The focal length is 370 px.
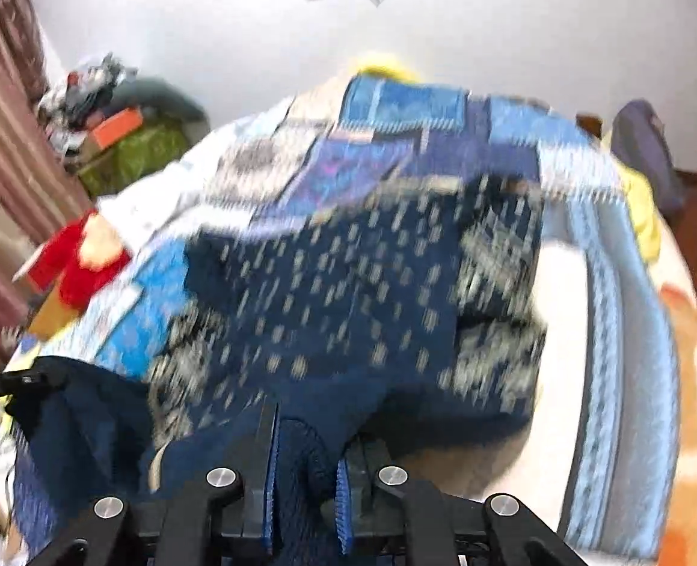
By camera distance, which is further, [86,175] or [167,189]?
[86,175]

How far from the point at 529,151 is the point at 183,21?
5.364 ft

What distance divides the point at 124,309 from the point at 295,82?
4.522 ft

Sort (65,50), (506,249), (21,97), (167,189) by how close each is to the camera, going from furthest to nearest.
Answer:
(65,50), (21,97), (167,189), (506,249)

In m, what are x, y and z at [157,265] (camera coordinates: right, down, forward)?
(-0.300, -0.032, 0.529)

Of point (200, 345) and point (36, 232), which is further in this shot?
point (36, 232)

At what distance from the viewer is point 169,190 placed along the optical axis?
0.732m

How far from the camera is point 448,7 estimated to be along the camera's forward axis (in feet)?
3.558

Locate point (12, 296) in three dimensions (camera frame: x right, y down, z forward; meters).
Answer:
(-1.549, 0.032, 1.183)

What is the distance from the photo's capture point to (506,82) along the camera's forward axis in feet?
4.085

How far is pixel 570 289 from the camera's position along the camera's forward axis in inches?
11.42

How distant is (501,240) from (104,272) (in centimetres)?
67.3

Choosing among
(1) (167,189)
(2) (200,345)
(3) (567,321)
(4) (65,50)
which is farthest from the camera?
(4) (65,50)

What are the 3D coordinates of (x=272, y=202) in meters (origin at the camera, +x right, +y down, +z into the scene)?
(-0.126, -0.138, 0.607)

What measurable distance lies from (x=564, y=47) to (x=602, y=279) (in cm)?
135.9

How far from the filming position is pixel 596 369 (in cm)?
23.4

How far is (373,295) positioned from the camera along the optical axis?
0.319 meters

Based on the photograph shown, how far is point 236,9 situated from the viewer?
4.002 ft

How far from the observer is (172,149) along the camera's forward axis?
1.604m

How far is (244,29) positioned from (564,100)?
1.384 meters

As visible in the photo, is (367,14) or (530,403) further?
(367,14)

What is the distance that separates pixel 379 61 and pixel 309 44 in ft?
0.993

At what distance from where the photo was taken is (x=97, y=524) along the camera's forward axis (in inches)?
1.95
